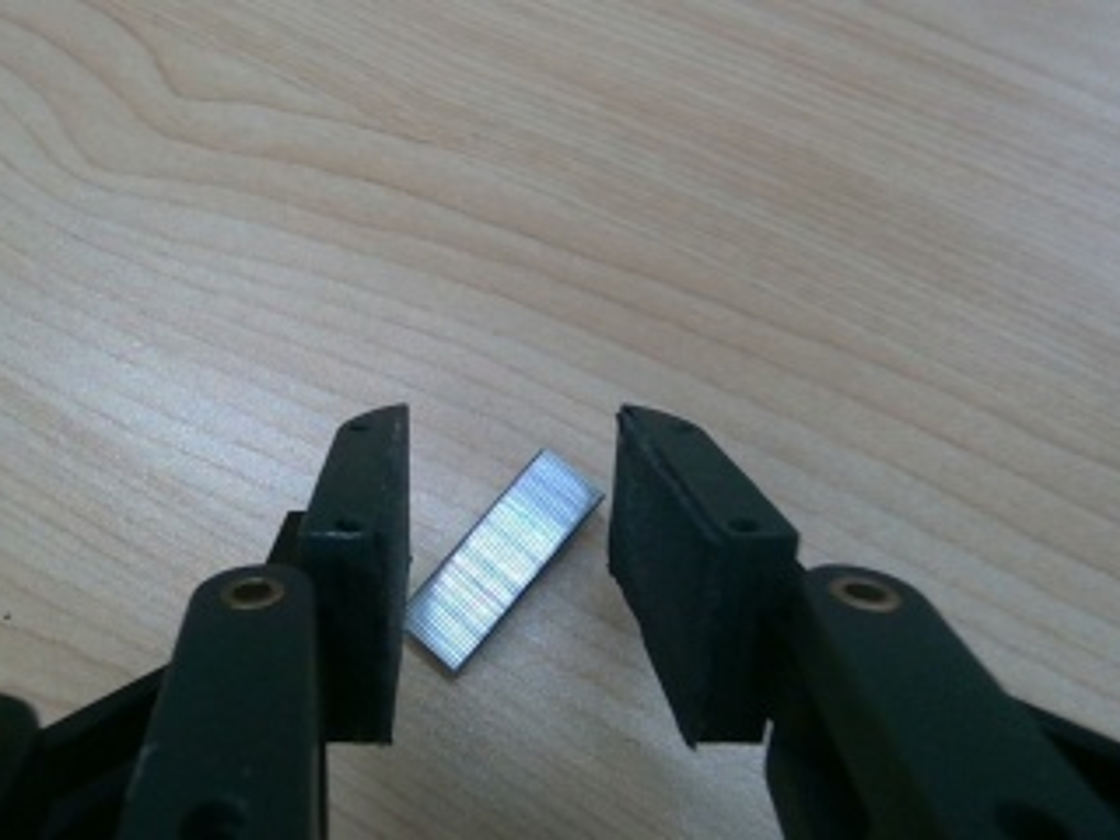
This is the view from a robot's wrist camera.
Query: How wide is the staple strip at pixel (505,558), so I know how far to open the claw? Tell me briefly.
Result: The real width of the staple strip at pixel (505,558) is roughly 1.3 cm.
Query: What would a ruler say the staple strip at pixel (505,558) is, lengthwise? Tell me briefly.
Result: End to end, the staple strip at pixel (505,558) spans about 3.5 cm.
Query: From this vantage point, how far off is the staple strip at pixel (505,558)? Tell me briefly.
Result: The staple strip at pixel (505,558) appears at a camera distance of 11.5 cm.
